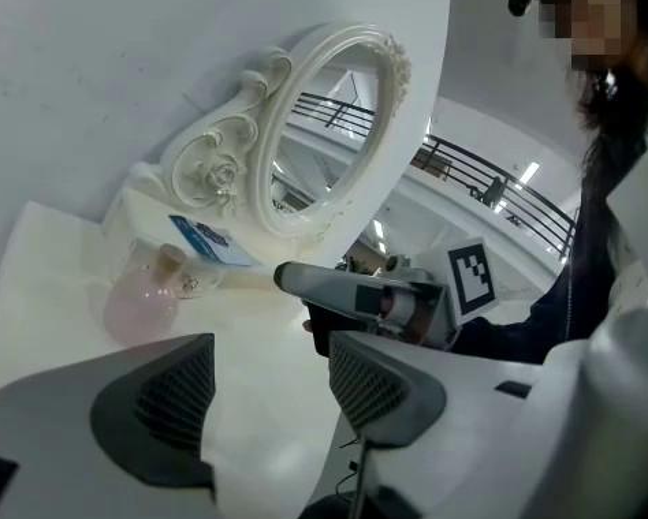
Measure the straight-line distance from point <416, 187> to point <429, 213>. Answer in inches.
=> 18.6 inches.
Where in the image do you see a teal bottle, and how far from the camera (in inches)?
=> Not in frame.
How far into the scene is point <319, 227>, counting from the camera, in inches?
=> 29.0 inches.
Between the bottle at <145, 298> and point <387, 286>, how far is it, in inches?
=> 8.4 inches.
